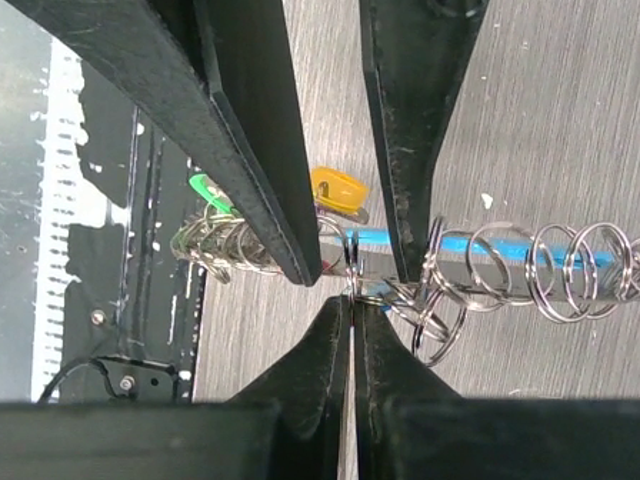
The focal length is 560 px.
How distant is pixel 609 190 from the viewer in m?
0.37

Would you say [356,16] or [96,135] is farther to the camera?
[96,135]

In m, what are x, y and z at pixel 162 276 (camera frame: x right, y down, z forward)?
(-0.118, 0.027, 0.430)

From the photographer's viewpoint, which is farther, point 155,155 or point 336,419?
point 155,155

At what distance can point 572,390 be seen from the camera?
397 millimetres

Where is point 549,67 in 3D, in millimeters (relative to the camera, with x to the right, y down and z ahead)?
(153, -115, 365)

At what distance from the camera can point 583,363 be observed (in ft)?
1.29

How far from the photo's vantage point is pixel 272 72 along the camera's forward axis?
118 mm

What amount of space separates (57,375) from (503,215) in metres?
0.36

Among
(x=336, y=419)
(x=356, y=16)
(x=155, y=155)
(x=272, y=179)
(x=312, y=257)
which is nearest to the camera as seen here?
(x=336, y=419)

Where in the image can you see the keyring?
(540,273)

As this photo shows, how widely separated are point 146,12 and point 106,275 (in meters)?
0.39

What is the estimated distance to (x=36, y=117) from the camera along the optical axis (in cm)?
42.3

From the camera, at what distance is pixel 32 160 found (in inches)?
16.90

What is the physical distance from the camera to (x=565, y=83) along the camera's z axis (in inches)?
14.36

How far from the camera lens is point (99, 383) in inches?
17.58

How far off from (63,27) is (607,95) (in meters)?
0.37

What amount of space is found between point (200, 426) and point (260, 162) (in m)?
0.08
